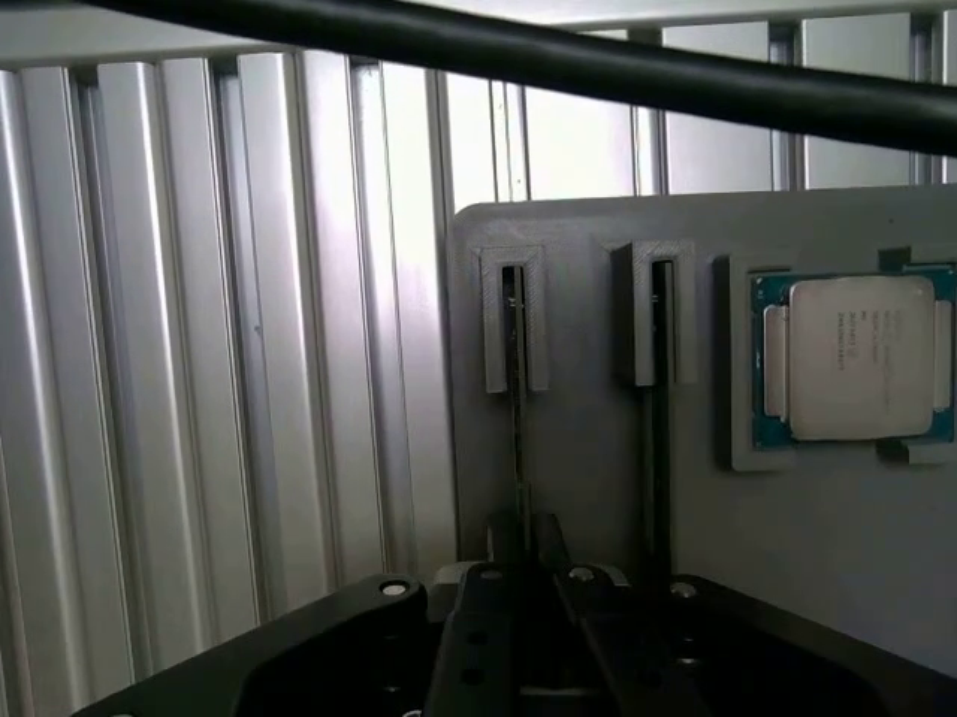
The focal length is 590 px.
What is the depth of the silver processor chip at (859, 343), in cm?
15.3
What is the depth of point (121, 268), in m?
0.17
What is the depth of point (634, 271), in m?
0.14
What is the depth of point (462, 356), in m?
0.17
